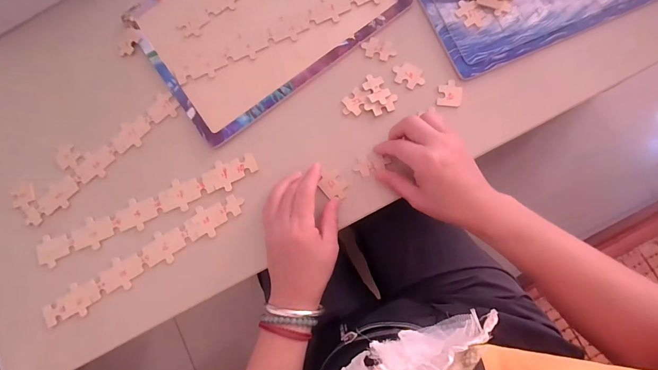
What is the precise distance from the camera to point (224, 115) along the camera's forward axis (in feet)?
1.291

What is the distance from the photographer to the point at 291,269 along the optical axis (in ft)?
1.058

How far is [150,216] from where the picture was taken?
38.8 cm

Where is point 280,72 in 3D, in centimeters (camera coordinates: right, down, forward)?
(-5.7, -13.4, 40.0)

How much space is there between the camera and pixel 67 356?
375 millimetres

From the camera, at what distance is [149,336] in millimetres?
1138

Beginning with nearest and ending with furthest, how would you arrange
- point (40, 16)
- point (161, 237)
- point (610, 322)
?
1. point (610, 322)
2. point (161, 237)
3. point (40, 16)

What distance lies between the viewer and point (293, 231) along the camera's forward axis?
31.4 centimetres

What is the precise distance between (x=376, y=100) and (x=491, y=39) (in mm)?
148

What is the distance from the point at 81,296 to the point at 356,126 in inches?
14.35

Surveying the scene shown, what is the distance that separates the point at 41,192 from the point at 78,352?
0.190 metres

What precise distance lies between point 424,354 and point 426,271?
7.36 inches

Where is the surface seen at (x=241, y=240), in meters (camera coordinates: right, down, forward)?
(-0.098, 0.062, 0.378)

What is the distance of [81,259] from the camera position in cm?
38.9

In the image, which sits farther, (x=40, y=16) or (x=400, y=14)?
(x=40, y=16)

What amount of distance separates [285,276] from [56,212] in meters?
0.296

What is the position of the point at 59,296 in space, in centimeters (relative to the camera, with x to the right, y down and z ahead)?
(-30.4, 12.6, 38.4)

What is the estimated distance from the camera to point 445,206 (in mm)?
313

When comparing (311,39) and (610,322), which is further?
(311,39)

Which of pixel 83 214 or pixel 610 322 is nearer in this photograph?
pixel 610 322

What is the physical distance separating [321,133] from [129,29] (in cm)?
27.9

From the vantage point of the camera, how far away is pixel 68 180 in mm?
409

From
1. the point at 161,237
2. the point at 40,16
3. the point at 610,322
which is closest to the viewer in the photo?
the point at 610,322
